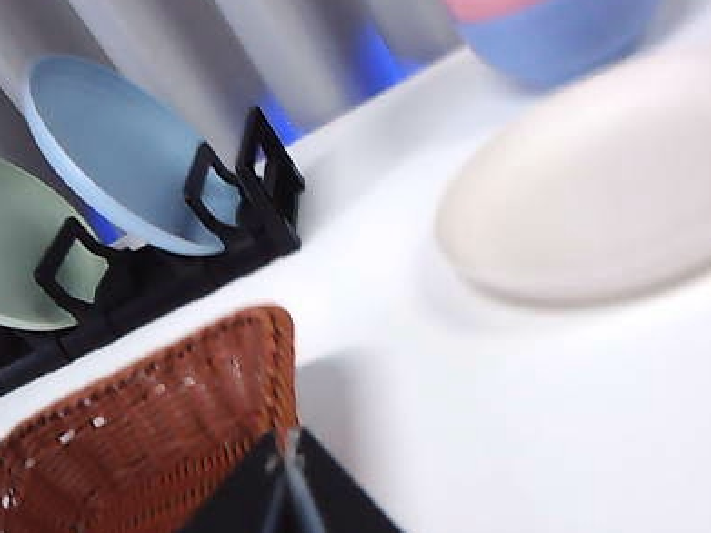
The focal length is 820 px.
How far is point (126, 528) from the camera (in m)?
0.43
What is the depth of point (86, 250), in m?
0.75
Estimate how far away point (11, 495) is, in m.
0.43
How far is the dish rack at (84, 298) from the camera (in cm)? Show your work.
Physical size ≈ 10.0 cm
Endpoints: (52, 240), (108, 340)
Size in the image = √((108 − 52)² + (340 − 240)²) = 115 px
Depth = focal length × physical size / size in the image = 820 × 10.0 / 115 = 71.3 cm
